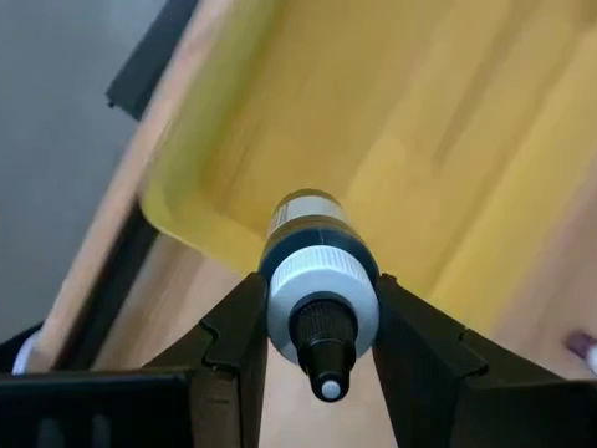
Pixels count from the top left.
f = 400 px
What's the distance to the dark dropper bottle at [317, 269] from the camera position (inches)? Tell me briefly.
The distance from the camera to the dark dropper bottle at [317, 269] is 3.5 inches.
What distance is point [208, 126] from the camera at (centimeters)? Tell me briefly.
From the viewpoint of this photo, point [208, 126] is 24.6 centimeters away.
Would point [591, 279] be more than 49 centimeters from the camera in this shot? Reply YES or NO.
NO
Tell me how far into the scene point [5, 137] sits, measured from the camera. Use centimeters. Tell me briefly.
Point [5, 137] appears at a camera distance of 107.8 centimeters.
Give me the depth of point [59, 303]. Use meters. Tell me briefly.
Seen from the camera, point [59, 303] lies at a depth of 0.285 meters.
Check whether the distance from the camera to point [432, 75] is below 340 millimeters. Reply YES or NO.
YES
